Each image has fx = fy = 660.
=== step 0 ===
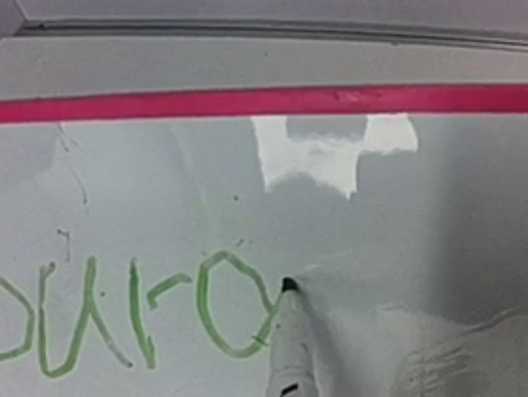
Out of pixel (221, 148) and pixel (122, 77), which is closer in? Pixel (221, 148)
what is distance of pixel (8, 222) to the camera Roughly 17.2 centimeters
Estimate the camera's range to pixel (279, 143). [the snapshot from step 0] Roughly 14.6 centimeters
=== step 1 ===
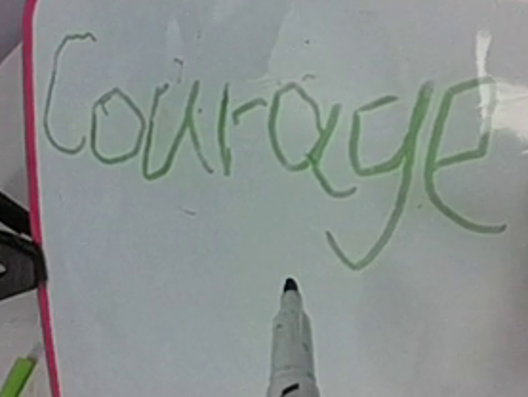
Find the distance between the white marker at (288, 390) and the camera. Roughly 11.2 centimeters
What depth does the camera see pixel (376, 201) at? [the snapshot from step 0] Roughly 14.2 centimeters
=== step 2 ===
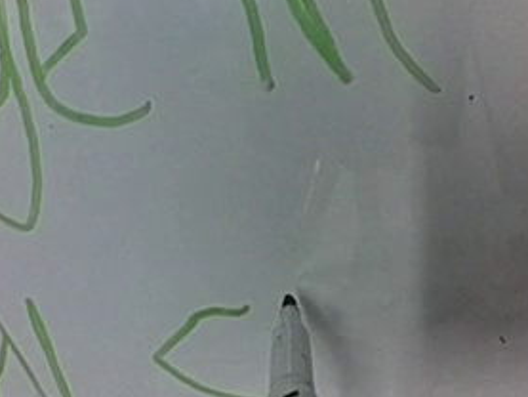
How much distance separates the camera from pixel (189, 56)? Roughly 13.9 centimeters
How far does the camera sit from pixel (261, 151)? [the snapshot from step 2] Roughly 14.7 centimeters
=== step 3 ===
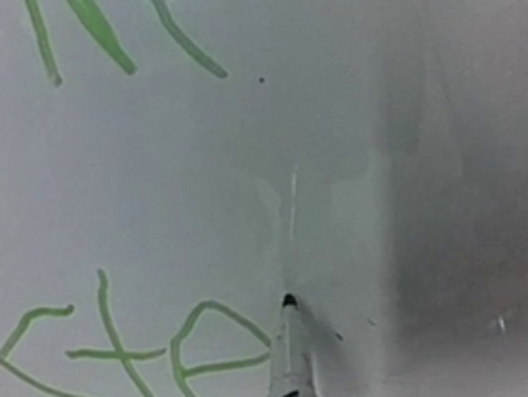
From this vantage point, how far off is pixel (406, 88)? Roughly 13.0 centimeters
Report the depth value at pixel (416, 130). Roughly 13.5 centimeters
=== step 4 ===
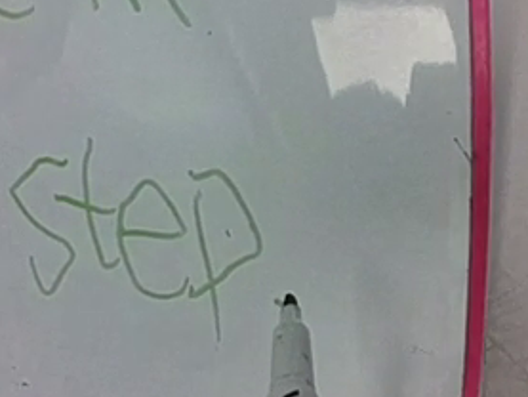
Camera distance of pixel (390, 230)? Roughly 19.9 centimeters
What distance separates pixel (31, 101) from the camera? Roughly 22.3 centimeters
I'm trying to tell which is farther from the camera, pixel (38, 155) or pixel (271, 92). Pixel (38, 155)
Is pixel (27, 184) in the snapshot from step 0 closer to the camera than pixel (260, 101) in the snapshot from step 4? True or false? True
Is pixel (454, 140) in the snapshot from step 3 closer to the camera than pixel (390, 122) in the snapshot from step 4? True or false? True
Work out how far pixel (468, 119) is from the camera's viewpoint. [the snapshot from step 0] Roughly 13.2 centimeters
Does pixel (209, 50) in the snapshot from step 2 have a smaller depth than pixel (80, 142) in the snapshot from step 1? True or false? True
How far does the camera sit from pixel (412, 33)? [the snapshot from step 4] Roughly 17.7 centimeters
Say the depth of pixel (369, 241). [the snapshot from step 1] Roughly 18.4 centimeters
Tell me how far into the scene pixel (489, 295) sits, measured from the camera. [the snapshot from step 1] Roughly 17.4 centimeters
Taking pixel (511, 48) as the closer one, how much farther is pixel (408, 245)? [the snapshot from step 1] Roughly 2.8 centimeters
